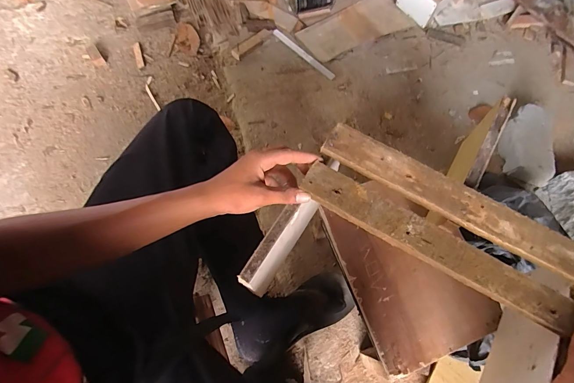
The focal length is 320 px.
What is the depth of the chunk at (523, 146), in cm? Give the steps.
Edges: (528, 103), (528, 188)
Real span: about 22.8 cm
Span in pixels = 188 - 103 = 85 px
Distance = focal length * real span / span in pixels = 320 * 22.8 / 85 = 85.8 cm
